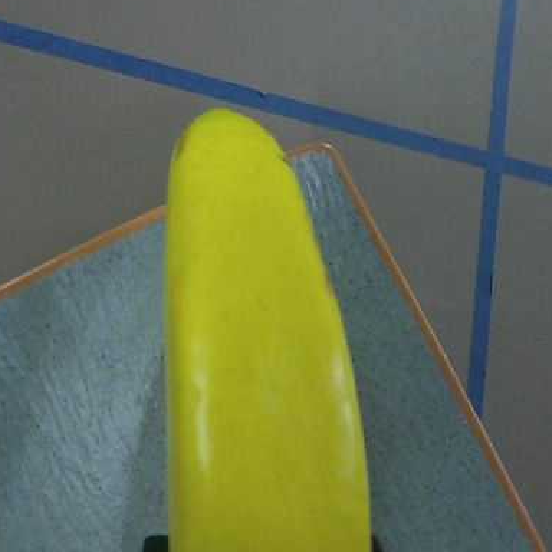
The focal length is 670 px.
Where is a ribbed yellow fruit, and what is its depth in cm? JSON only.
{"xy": [263, 419], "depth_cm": 13.9}
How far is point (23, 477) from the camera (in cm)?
22.9
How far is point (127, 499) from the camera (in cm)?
23.3
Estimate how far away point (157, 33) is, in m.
0.32
